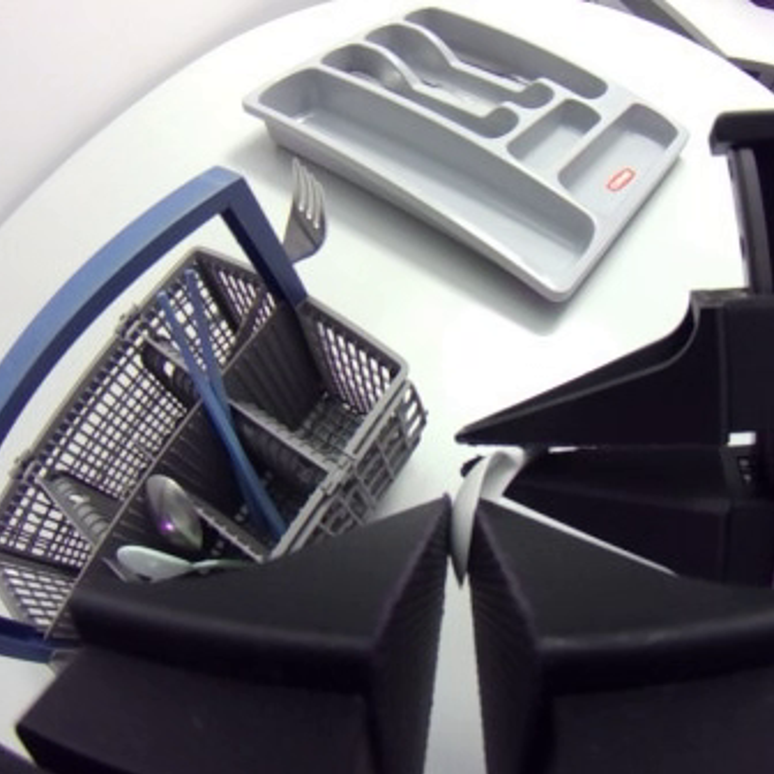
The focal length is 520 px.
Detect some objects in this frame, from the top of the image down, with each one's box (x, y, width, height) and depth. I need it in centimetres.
gray cutlery tray: [244, 9, 442, 293]; 42.9 cm
metal fork: [283, 157, 44, 106]; 22.4 cm
metal spoon: [145, 475, 58, 76]; 20.2 cm
metal spoon: [115, 544, 136, 39]; 17.3 cm

